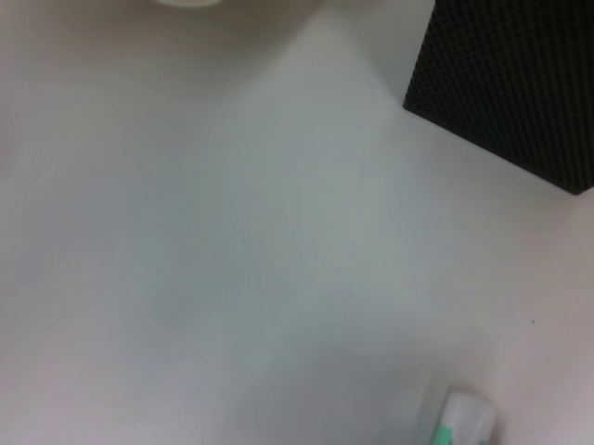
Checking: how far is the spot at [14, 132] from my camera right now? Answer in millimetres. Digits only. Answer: 221
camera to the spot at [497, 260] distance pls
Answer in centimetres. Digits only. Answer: 20.1
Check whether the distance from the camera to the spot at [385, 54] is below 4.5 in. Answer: no
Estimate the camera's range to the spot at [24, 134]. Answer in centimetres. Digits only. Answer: 22.1
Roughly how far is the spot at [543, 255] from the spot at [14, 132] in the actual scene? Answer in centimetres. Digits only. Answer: 20.4
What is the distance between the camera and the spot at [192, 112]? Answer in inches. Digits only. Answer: 8.6
